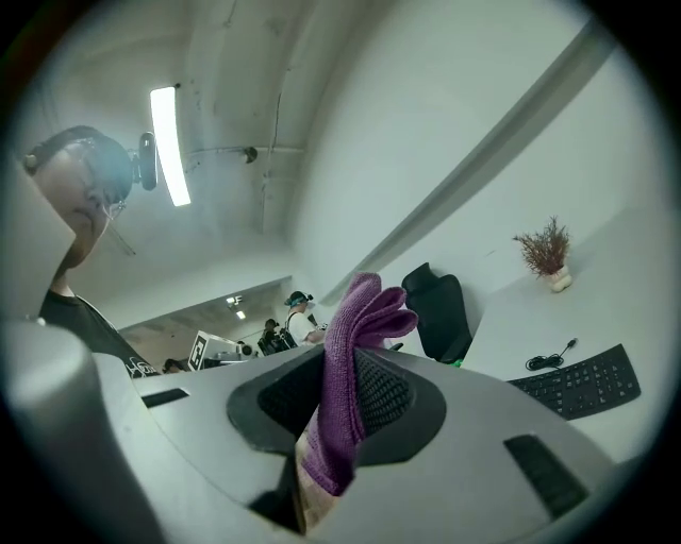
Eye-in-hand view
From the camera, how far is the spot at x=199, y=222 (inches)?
77.5 in

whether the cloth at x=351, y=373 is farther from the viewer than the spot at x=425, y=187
No

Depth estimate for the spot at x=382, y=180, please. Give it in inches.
43.3 in

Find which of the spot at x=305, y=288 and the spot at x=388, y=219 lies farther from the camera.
The spot at x=305, y=288

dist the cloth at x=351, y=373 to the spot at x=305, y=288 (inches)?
105.5 in

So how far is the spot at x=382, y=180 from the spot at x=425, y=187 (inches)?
13.8 in

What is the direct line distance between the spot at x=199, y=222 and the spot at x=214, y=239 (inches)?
18.9 in

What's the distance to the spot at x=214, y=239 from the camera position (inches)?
94.6 in

